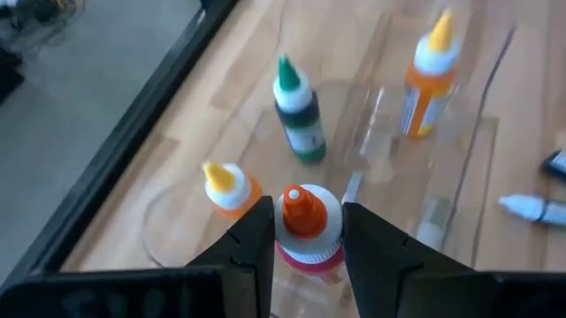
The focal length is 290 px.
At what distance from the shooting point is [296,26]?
38.4 cm

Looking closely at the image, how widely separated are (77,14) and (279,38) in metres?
2.80

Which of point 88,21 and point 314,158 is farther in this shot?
point 88,21

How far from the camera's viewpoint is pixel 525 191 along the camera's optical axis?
9.20 inches

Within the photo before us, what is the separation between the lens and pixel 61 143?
168.5 cm

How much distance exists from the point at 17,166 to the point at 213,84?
6.532 feet

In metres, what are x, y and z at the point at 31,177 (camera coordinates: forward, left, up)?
(1.609, 1.446, -0.087)

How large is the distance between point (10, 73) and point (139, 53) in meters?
0.98

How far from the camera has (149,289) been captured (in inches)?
1.37

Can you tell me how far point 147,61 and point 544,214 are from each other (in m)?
2.09

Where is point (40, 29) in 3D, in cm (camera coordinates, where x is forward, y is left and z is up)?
(233.4, 202.1, 109.0)

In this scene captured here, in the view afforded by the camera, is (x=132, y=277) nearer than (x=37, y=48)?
Yes

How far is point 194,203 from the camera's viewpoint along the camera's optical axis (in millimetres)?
297

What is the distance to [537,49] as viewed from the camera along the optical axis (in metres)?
0.29

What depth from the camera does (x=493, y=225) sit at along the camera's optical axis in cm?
22.8

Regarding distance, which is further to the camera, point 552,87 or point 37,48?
point 37,48

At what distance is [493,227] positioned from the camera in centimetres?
22.7
